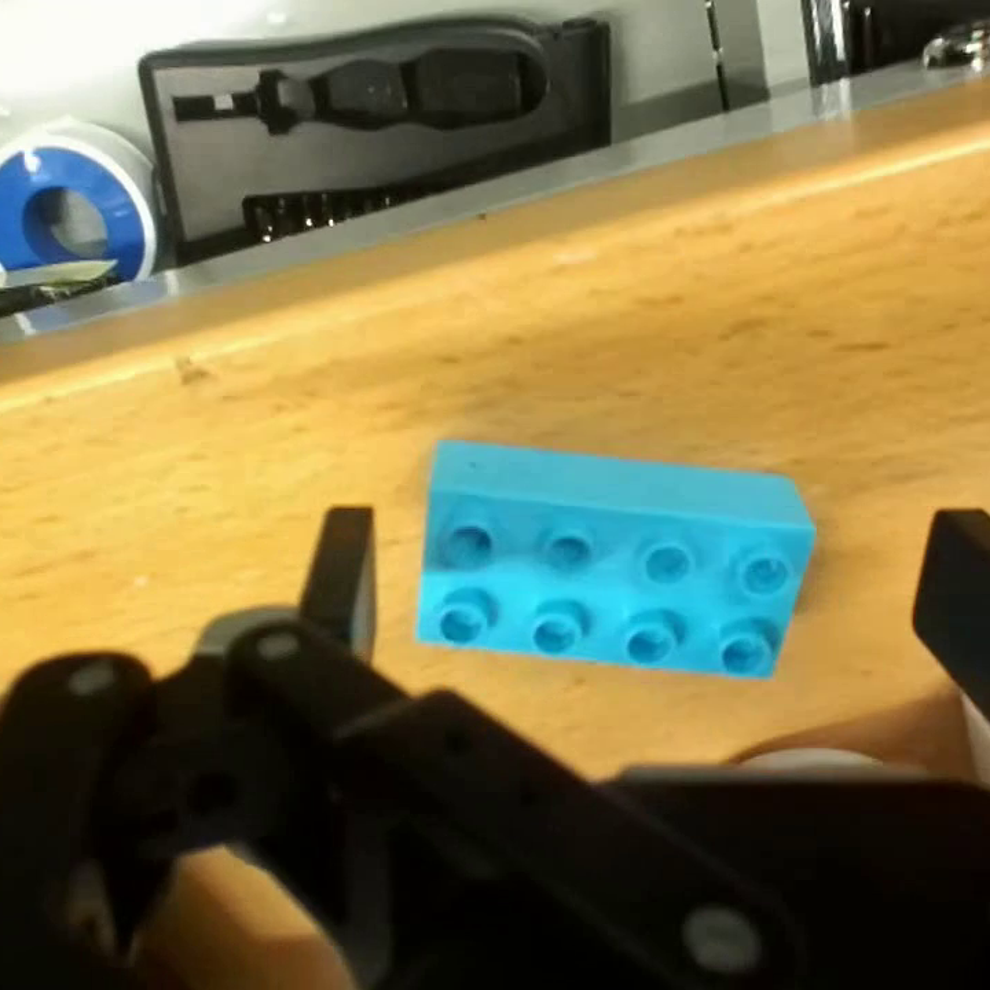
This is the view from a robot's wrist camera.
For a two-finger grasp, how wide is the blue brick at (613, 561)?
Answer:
3.7cm
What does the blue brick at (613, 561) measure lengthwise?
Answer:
6.5cm
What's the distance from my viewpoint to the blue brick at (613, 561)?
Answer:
17.7cm
